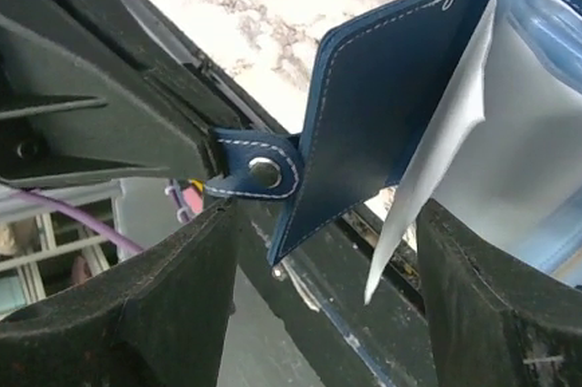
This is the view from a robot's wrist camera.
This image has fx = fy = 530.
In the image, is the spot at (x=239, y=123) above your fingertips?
Yes.
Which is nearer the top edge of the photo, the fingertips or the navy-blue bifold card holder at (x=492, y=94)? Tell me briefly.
The navy-blue bifold card holder at (x=492, y=94) is nearer the top of the photo than the fingertips.
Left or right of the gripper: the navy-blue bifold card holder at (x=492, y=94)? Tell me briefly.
I'd say right.
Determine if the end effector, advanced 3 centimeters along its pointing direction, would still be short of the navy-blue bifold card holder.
Yes
